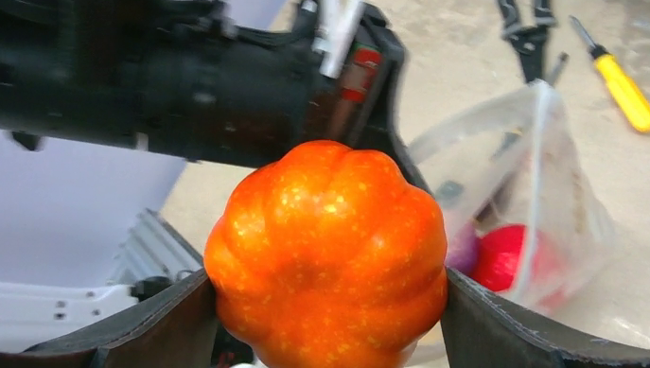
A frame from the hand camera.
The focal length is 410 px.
Q1. what is distance of point column 214, row 101 to the camera
No need to be exact.
A1. 15 centimetres

Q2. Range to point column 254, row 69? No need to be exact.
A2. 15 centimetres

Q3. Could you work out the distance between point column 575, row 112 and the orange ribbed food near column 329, row 261? No need to be exact.
A3. 38 centimetres

Q4. distance from camera to the orange ribbed food near column 329, row 261? No need to be exact.
A4. 11 centimetres

Q5. Please estimate how far point column 254, row 69 lies from point column 31, row 40. No need to be exact.
A5. 7 centimetres

Q6. What distance separates point column 464, row 61 from the camera? No need to be exact.
A6. 48 centimetres

